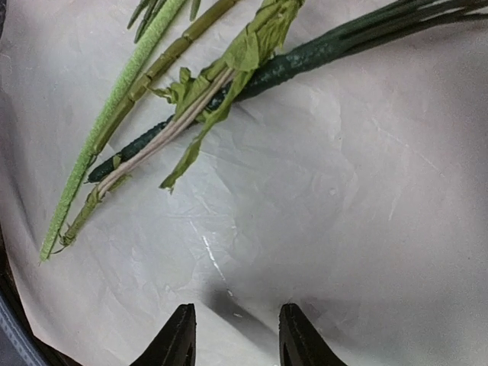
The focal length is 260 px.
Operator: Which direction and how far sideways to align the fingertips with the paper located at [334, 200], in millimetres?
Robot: From here, 34 millimetres to the right.
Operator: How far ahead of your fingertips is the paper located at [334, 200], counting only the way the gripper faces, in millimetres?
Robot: 15 millimetres ahead.
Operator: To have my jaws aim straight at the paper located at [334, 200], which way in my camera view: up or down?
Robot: It's up.
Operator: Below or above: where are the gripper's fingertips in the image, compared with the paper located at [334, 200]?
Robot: The gripper's fingertips appear below the paper located at [334, 200] in the image.
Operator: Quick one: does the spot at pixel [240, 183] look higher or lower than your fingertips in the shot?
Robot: The spot at pixel [240, 183] is higher in the shot.
